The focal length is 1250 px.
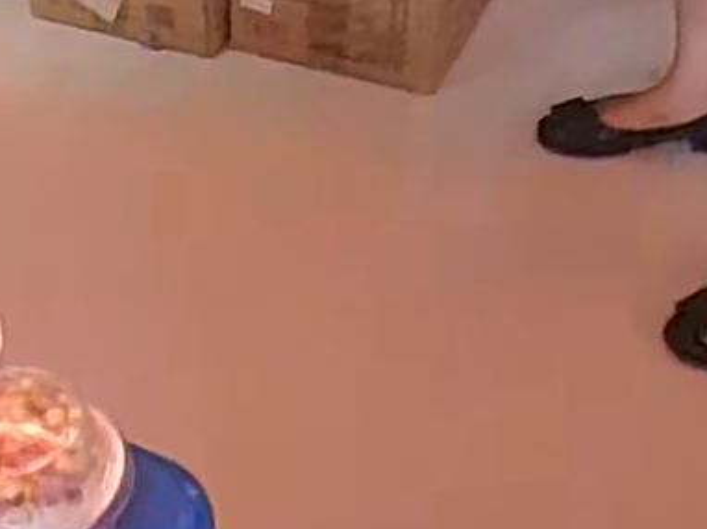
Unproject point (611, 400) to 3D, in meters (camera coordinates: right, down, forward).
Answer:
(0.299, 0.157, 1.506)

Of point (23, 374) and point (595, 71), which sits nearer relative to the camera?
point (23, 374)

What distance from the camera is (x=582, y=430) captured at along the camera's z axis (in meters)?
1.529

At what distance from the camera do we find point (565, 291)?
61.17 inches

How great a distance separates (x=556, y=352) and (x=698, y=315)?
34.9 centimetres

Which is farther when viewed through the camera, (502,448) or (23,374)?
(502,448)

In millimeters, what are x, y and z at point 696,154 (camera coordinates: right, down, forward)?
(382, -124, 1440)

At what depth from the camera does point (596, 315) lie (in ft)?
5.008

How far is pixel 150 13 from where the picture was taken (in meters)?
1.555

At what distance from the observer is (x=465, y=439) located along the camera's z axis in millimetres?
1628

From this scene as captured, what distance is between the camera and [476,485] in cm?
161.4

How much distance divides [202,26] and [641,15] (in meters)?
0.521

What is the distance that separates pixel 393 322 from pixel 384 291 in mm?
44

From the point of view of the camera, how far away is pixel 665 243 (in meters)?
1.467

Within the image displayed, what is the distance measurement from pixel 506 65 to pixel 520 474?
1.644 ft

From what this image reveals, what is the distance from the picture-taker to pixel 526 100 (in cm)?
153.9

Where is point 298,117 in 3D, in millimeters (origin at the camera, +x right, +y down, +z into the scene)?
(-75, -202, 1710)

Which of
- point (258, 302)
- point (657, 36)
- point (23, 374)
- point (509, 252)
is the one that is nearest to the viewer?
point (23, 374)

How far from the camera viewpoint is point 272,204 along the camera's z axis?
5.720 feet

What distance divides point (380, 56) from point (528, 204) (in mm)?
273

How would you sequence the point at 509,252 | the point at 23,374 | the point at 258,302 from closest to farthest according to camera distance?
the point at 23,374 < the point at 509,252 < the point at 258,302

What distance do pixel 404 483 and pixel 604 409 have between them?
300 millimetres

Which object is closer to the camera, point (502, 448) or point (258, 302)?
point (502, 448)
